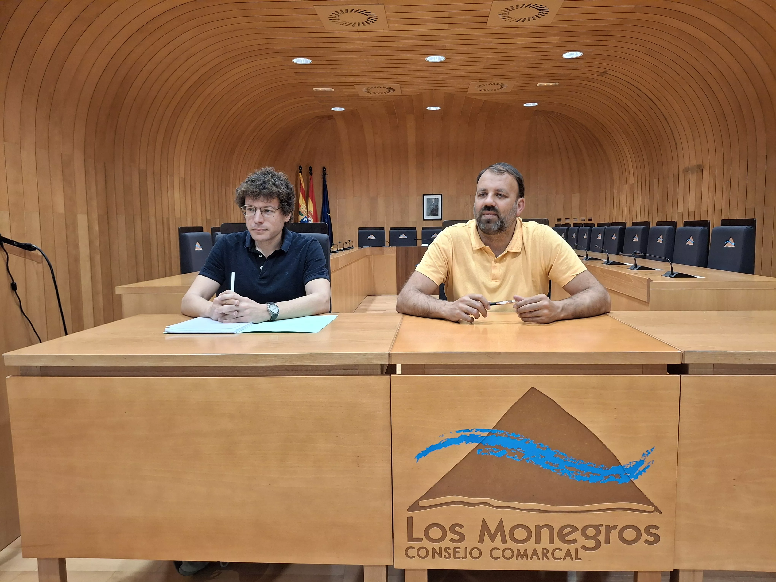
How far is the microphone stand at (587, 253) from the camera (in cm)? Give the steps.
Edge pixels: (577, 244), (603, 260)
Actual size across the view ≈ 27.7 cm
Size in pixels = √((603 − 577)² + (260 − 244)²) = 31 px
Focal length ≈ 560 px
Depth = focal length × actual size / size in pixels = 560 × 27.7 / 31 = 500.4 cm
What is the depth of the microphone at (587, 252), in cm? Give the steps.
Edge pixels: (577, 244), (603, 260)
Actual size across the view ≈ 27.8 cm
Size in pixels = √((603 − 577)² + (260 − 244)²) = 31 px
Depth = focal length × actual size / size in pixels = 560 × 27.8 / 31 = 502.2 cm
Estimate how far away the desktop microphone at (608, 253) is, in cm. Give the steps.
Edge pixels: (595, 244), (621, 265)
Actual size across the view ≈ 26.3 cm
Size in pixels = √((621 − 595)² + (265 − 244)²) = 33 px
Depth = focal length × actual size / size in pixels = 560 × 26.3 / 33 = 446.3 cm
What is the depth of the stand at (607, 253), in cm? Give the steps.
Edge pixels: (600, 247), (622, 265)
Actual size across the view ≈ 22.3 cm
Size in pixels = √((622 − 600)² + (265 − 247)²) = 28 px
Depth = focal length × actual size / size in pixels = 560 × 22.3 / 28 = 446.0 cm
